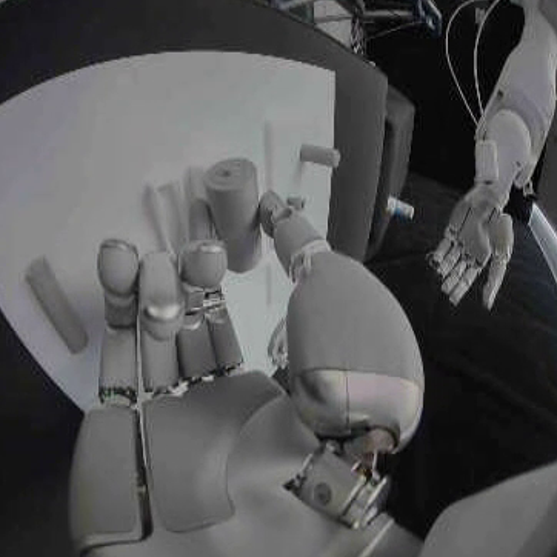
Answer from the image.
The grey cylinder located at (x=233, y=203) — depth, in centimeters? around 11.6 centimeters
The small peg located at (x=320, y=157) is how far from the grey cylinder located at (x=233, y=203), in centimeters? around 12.6 centimeters
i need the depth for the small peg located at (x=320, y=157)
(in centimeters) around 19.8 centimeters
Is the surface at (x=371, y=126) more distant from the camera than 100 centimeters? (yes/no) no
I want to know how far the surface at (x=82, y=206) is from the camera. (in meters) around 0.077 meters
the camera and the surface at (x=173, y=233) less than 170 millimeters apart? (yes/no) yes
